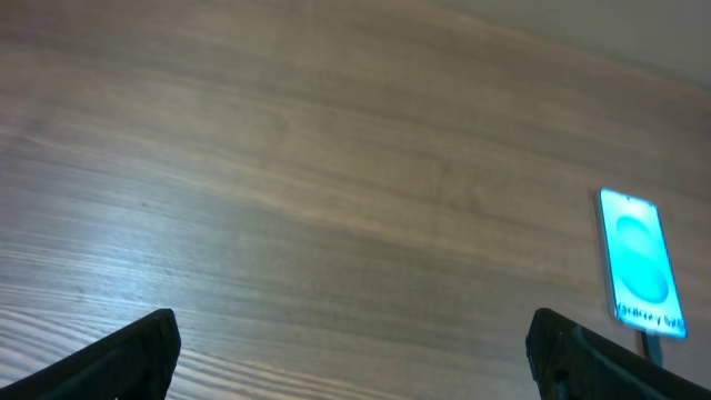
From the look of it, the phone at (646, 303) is 33.6 cm from the camera.
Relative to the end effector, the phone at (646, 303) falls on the right.
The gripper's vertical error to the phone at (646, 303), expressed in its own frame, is 16.3 cm down.
